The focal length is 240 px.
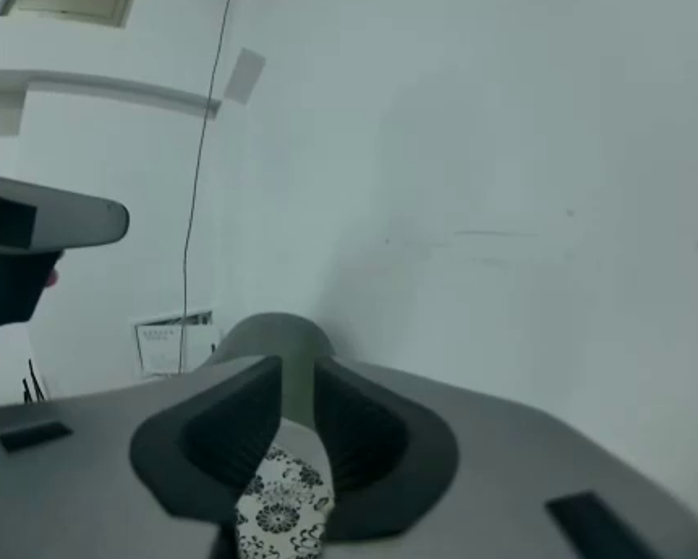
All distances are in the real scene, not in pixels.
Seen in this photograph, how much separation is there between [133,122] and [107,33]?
33.2 cm

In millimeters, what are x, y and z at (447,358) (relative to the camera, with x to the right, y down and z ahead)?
(197, 159, 490)

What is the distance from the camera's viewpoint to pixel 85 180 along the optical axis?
42.2 cm

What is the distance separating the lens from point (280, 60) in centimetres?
59.5

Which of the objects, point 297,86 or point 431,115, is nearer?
point 431,115

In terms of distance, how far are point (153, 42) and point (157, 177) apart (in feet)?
1.61

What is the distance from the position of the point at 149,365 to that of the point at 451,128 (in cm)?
113.0

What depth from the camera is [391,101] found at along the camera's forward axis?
1.467 ft

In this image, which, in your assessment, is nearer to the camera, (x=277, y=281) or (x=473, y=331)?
(x=473, y=331)

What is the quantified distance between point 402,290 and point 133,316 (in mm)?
848

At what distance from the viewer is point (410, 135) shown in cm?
44.6

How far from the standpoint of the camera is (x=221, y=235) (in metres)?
0.84

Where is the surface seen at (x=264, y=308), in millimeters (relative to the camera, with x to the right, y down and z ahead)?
(-288, 108, 825)

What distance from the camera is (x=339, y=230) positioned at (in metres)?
0.59

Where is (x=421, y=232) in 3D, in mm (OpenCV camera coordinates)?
(144, -88, 479)

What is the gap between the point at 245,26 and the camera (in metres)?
0.54

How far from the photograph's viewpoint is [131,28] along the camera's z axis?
1.064ft

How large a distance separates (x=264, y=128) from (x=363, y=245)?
0.55 m

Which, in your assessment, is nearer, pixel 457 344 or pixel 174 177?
pixel 457 344

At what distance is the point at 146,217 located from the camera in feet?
2.01

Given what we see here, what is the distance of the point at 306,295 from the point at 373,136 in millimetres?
449
